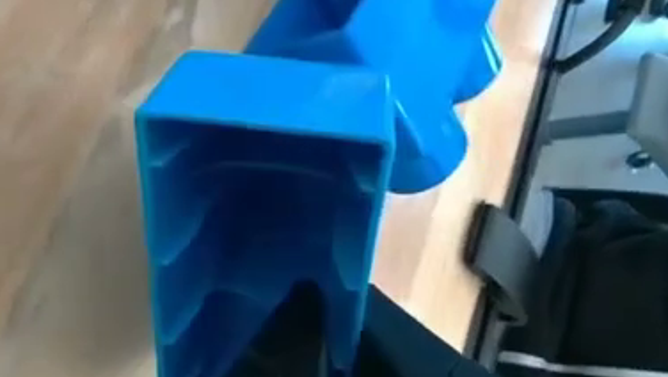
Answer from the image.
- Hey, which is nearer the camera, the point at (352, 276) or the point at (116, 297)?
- The point at (352, 276)
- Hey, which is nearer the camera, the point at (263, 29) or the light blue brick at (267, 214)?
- The light blue brick at (267, 214)
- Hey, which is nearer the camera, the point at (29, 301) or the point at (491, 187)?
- The point at (29, 301)
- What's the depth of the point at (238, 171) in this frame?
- 3.9 in
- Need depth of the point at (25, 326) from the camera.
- 3.8 in
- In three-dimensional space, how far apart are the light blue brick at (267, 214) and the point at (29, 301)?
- 1.8 in
